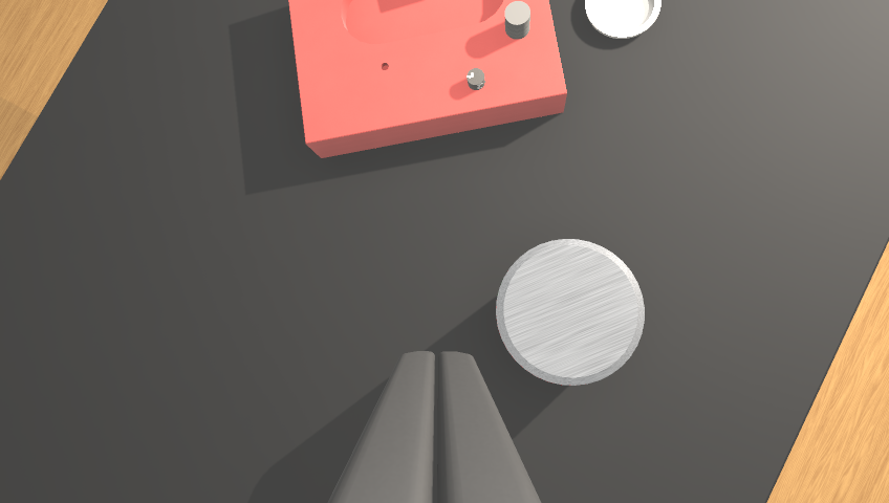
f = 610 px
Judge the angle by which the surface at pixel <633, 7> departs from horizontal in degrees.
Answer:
0
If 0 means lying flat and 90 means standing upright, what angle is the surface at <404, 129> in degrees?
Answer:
89
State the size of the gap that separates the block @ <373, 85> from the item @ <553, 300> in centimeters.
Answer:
11
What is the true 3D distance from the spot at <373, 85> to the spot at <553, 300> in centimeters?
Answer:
20
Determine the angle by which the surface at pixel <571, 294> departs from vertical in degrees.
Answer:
90
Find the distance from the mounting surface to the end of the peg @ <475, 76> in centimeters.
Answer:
1
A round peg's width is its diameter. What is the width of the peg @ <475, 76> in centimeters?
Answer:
1
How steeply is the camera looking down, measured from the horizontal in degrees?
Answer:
79
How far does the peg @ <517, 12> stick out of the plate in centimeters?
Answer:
2
